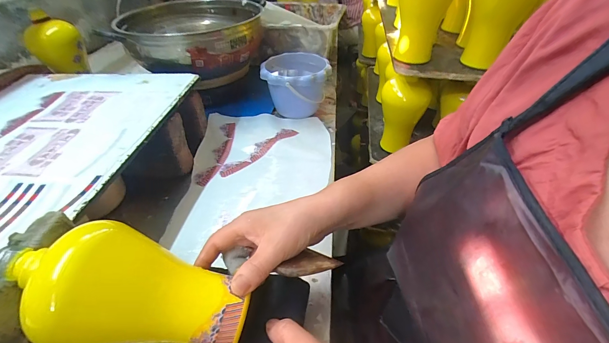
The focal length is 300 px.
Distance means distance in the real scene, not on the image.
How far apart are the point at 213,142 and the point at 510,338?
58.7cm

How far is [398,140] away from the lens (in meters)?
0.698

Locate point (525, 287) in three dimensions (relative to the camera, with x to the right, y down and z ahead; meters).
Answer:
(0.127, 0.066, 0.171)

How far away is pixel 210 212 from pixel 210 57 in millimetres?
344

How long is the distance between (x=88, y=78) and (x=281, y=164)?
1.414 ft

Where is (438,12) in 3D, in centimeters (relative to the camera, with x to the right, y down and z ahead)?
(22.9, -27.0, 50.9)

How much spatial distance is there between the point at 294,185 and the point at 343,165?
73.4cm

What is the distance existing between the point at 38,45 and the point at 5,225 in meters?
0.523

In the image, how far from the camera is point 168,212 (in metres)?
0.506

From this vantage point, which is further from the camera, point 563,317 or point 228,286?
point 228,286

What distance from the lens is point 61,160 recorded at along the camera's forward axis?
39.9 cm

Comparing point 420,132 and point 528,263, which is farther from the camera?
point 420,132

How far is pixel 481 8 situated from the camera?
49.3 cm

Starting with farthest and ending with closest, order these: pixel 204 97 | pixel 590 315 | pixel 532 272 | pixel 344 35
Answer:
pixel 344 35 > pixel 204 97 > pixel 532 272 > pixel 590 315

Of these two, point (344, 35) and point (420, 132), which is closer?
point (420, 132)

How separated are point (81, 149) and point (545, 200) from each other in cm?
52.1

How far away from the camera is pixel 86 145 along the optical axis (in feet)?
1.388

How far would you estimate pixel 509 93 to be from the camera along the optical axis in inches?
9.40

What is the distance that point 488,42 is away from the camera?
515mm

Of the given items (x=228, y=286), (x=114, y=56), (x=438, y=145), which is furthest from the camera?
(x=114, y=56)

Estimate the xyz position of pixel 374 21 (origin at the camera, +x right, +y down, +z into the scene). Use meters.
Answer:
(0.282, -0.602, 1.199)

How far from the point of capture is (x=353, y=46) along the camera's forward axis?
7.566 ft

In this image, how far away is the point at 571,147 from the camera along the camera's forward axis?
0.615 ft
